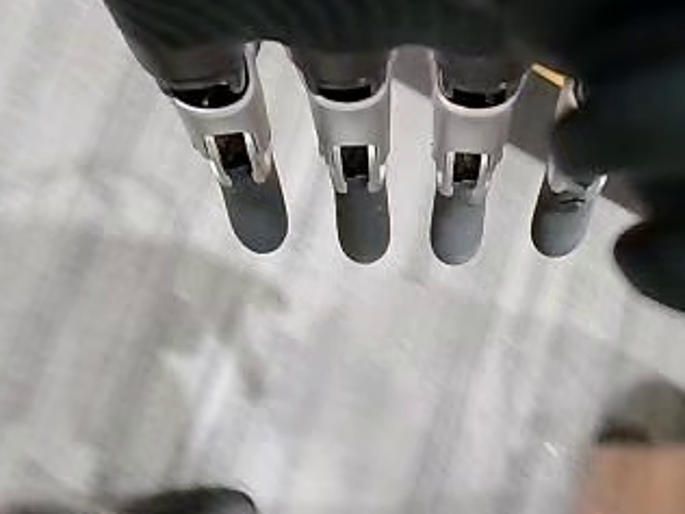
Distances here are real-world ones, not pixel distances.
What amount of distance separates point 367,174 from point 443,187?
0.064 feet

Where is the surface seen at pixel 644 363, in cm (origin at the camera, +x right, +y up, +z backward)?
(30.6, -10.5, -62.9)

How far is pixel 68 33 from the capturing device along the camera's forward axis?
23.35 inches

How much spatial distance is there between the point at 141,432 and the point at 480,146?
449mm

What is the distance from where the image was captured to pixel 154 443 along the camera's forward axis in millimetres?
525

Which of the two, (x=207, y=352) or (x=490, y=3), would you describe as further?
(x=207, y=352)

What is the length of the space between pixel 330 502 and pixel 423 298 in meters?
0.200

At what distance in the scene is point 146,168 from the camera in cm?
57.7

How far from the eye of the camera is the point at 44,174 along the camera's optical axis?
22.04 inches

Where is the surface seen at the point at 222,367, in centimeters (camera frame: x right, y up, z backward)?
(-9.8, -9.2, -55.0)

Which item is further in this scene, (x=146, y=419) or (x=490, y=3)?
(x=146, y=419)

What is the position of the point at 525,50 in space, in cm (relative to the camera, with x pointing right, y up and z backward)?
(1.9, 2.0, -6.8)

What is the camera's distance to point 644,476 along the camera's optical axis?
0.564 metres

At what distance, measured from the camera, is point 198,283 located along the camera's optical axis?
56.2 centimetres

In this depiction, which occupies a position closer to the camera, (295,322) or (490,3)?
(490,3)

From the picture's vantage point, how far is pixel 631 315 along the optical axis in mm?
639

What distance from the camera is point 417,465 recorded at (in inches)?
22.08

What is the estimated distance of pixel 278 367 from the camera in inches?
22.02

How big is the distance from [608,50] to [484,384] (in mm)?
565

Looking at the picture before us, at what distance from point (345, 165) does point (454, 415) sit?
0.455 meters

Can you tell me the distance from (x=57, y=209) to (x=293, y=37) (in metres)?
0.515
